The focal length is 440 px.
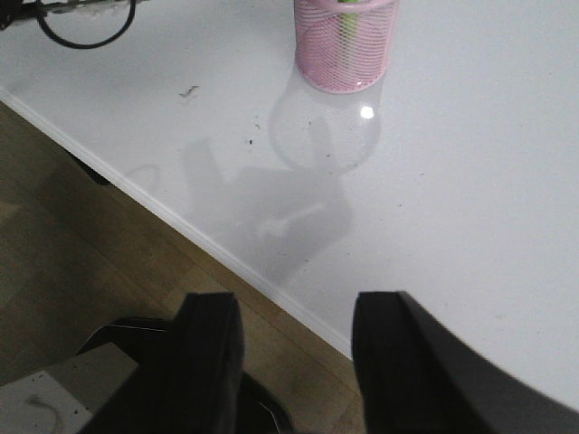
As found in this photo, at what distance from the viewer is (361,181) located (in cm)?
34.1

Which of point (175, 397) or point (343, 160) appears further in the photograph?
point (343, 160)

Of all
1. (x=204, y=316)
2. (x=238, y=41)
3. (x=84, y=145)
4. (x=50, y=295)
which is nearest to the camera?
(x=204, y=316)

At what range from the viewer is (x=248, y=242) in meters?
0.33

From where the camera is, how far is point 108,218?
117.2 cm

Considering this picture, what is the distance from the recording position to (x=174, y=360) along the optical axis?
0.283 ft

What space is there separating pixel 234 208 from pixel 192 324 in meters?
0.24

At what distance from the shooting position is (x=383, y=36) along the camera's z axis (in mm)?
321

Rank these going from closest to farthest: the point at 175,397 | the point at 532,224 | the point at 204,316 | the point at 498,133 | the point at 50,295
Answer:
the point at 175,397, the point at 204,316, the point at 532,224, the point at 498,133, the point at 50,295

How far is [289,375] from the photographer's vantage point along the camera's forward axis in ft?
3.19

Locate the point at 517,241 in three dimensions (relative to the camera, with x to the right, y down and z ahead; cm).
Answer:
(15.8, 2.4, 31.5)

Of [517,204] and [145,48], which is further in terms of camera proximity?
[145,48]

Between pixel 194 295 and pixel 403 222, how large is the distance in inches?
9.53

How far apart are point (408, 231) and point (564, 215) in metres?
0.11

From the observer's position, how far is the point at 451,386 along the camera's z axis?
0.07 meters

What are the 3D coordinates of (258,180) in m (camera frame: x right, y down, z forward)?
(-0.027, -0.021, 0.347)

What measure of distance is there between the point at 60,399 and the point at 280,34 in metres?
0.64

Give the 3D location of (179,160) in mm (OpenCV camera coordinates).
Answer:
(-92, -38, 358)

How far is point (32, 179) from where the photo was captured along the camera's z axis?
4.043 feet

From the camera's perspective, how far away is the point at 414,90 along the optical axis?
0.37 meters

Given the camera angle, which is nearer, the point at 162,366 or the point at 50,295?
the point at 162,366

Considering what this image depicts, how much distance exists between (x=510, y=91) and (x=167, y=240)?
0.94 m

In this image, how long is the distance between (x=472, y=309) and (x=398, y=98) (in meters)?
0.17
